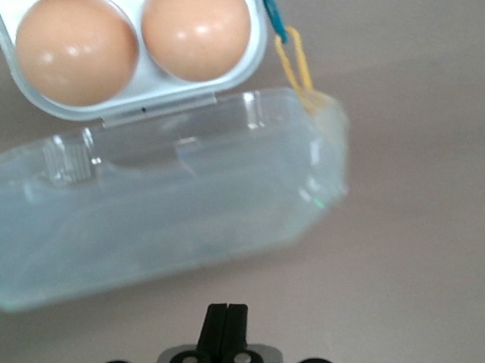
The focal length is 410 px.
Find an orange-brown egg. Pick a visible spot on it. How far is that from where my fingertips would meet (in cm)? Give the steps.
Where the fingertips would meet: at (228, 328), depth ≈ 16.4 cm
Orange-brown egg: at (195, 24), depth ≈ 14.6 cm
Ahead = object depth - fingertip depth = 14.6 - 16.4 = -1.8 cm
Right of the fingertips ≈ -1.1 cm
Down from the fingertips ≈ -11.6 cm
Distance = √(ahead² + right² + down²) = √((-1.8)² + (-1.1)² + (-11.6)²) = 11.8 cm
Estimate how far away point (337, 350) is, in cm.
29.6
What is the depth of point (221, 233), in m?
0.231
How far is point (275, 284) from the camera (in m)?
0.264
